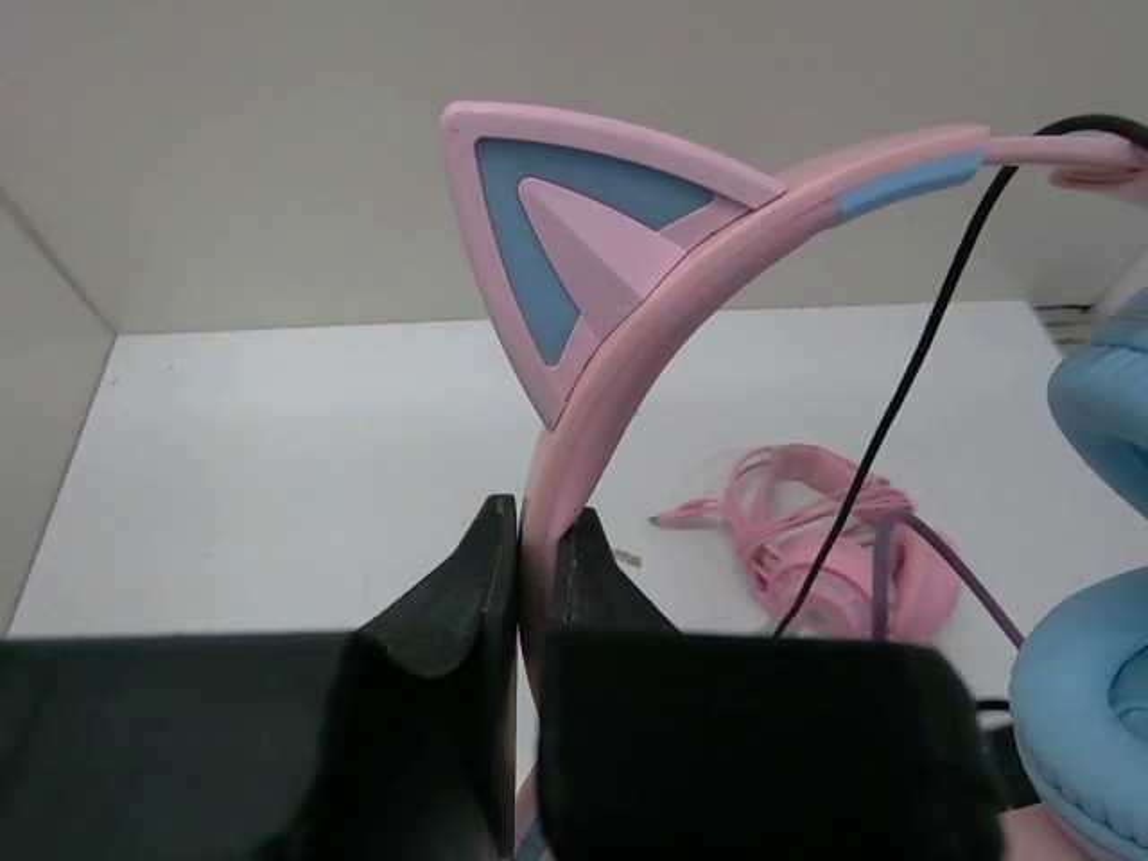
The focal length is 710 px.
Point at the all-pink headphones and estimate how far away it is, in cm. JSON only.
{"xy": [775, 546], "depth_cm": 59.1}
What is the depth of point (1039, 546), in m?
0.681
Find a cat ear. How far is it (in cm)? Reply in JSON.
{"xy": [580, 207], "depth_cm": 10.9}
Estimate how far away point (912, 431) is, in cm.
75.3
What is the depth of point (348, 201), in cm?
67.0
